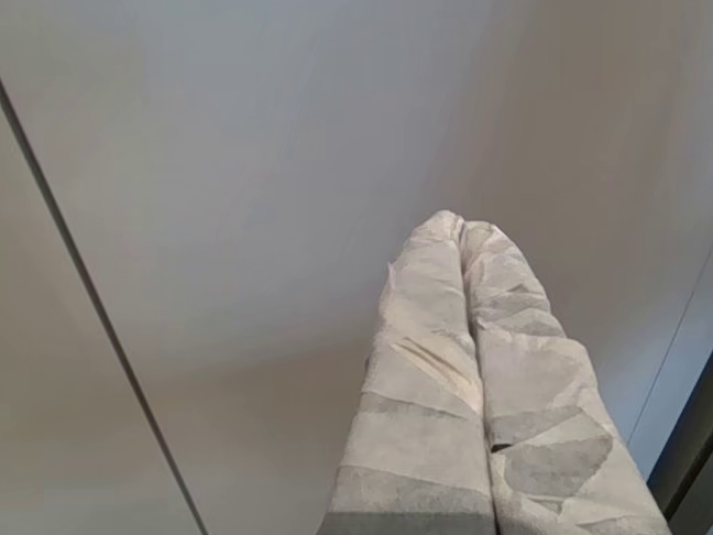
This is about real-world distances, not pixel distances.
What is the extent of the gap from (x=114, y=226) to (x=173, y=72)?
9.4 centimetres

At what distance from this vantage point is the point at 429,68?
1.226ft

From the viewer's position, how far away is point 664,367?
2.460ft

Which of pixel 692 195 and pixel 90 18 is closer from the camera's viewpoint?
pixel 90 18

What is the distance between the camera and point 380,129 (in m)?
0.387

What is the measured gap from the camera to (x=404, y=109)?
0.384 m

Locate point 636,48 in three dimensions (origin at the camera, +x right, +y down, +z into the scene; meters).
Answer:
(0.168, -0.130, 0.420)

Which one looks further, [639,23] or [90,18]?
[639,23]

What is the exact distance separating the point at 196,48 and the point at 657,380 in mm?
642

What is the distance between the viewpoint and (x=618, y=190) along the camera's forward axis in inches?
19.96

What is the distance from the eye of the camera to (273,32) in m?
0.326

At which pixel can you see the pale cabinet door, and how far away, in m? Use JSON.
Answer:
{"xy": [308, 76], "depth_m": 0.349}

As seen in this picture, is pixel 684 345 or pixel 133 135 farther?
pixel 684 345

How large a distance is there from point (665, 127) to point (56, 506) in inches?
20.06

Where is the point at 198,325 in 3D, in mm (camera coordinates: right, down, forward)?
(-96, 36, 446)

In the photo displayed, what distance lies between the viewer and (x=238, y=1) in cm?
31.0

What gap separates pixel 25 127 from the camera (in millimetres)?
323

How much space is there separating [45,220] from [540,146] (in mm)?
286
